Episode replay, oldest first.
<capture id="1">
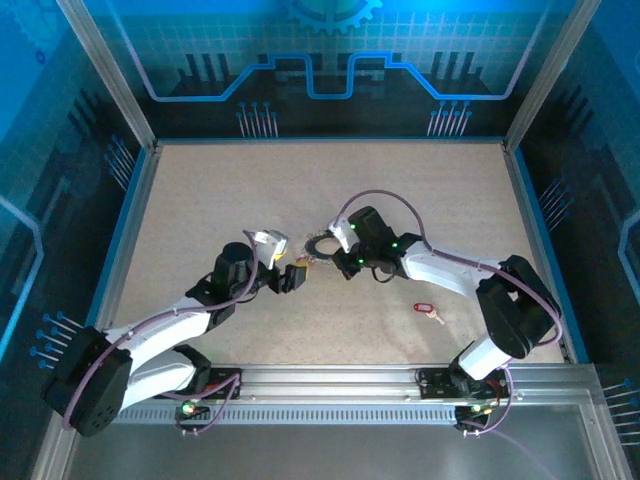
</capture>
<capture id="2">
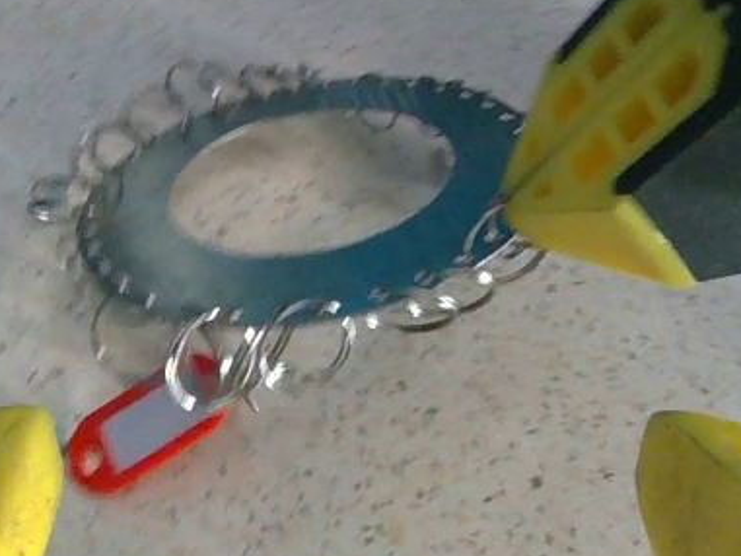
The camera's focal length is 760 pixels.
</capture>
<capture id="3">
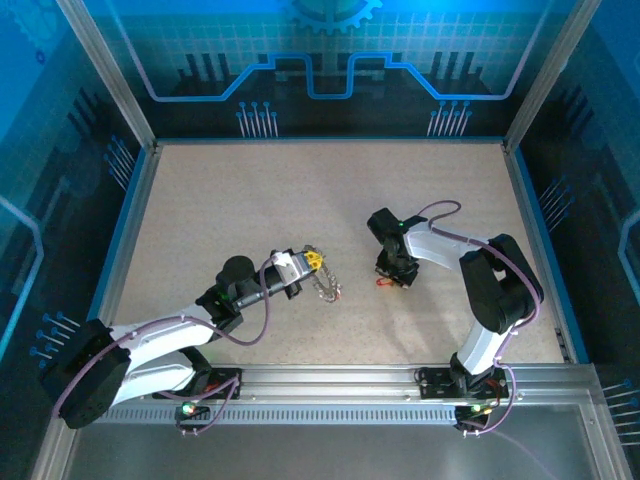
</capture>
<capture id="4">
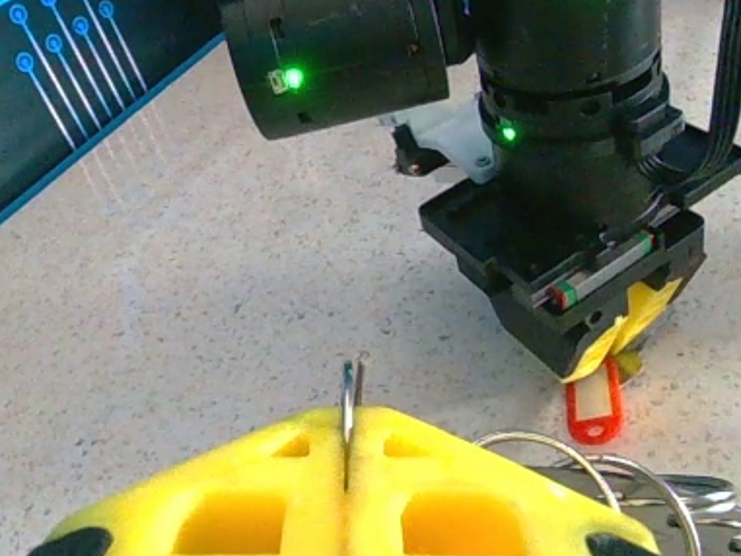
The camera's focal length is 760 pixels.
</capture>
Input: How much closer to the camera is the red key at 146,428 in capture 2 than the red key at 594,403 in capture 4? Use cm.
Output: 10.3 cm
